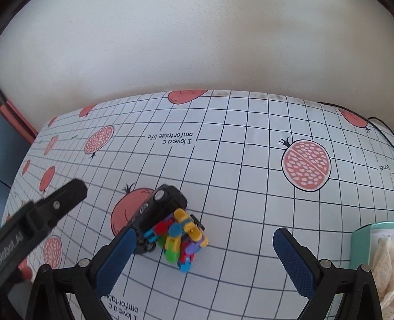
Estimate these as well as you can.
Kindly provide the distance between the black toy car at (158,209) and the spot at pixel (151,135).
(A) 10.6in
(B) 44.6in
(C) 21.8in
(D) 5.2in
D
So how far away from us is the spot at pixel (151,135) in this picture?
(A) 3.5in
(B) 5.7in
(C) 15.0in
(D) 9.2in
D
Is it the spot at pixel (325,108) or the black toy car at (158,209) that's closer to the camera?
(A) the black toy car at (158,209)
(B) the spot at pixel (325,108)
A
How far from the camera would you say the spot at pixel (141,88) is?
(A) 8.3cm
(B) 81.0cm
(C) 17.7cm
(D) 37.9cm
D
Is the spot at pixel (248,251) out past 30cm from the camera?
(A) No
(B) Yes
A
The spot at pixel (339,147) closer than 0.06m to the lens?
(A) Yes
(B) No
B
